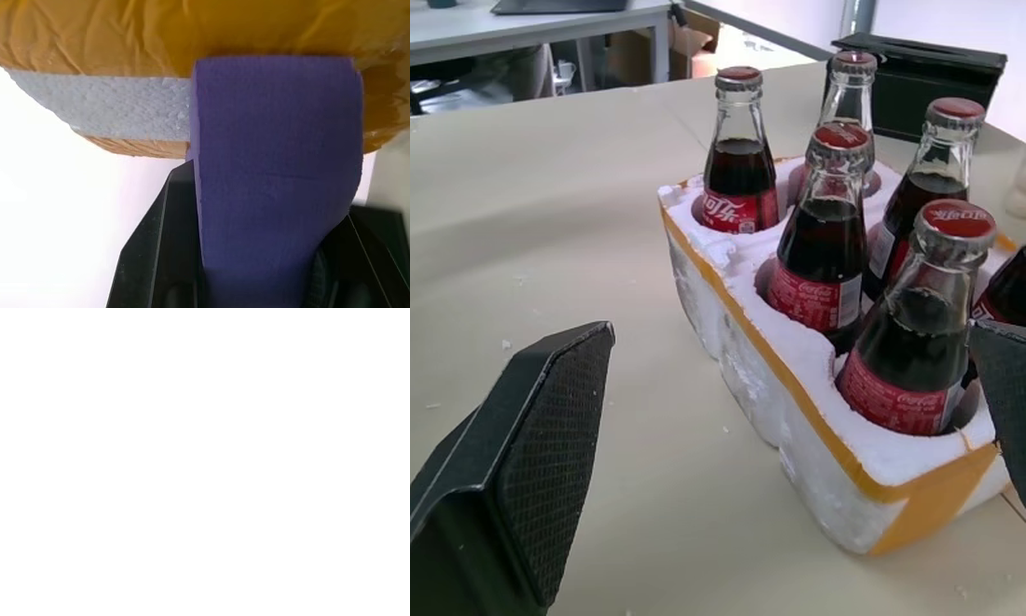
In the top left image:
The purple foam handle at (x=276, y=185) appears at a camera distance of 5.9 cm.
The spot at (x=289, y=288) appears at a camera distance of 6.8 cm.
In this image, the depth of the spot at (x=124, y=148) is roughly 10.6 cm.
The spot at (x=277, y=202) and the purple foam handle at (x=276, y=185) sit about 0.3 cm from each other.
